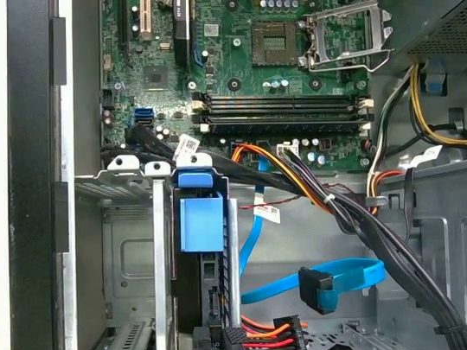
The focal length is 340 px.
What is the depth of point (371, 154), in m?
0.313
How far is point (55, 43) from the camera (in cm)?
15.5
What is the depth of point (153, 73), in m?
0.310
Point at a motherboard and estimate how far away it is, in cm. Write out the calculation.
Position in the image: (213, 71)
Opposite edges: (102, 86), (367, 86)
Apparent size = 367 - 102 = 265 px
Physical size ≈ 24.3 cm
Depth = focal length × physical size / apparent size = 340 × 24.3 / 265 = 31.2 cm
